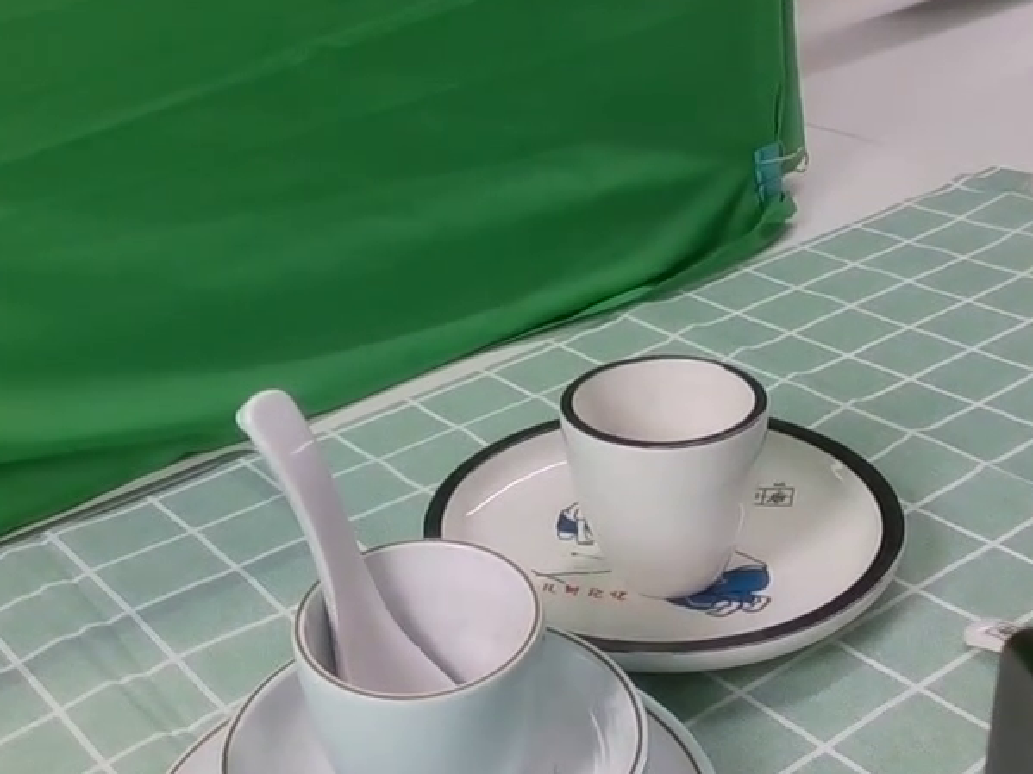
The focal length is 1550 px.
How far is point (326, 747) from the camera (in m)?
0.457
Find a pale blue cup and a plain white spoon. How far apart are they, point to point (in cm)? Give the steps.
Pale blue cup: pixel (423, 749), depth ≈ 43.6 cm
Plain white spoon: pixel (385, 662), depth ≈ 47.8 cm
Difference in the image plane ≈ 2.1 cm
Depth difference = 47.8 - 43.6 = 4.2 cm
Total distance = √(difference in the image plane² + depth difference²) = √(2.1² + 4.2²) = 4.7 cm
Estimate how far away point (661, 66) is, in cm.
87.5
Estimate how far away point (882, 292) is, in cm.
87.6
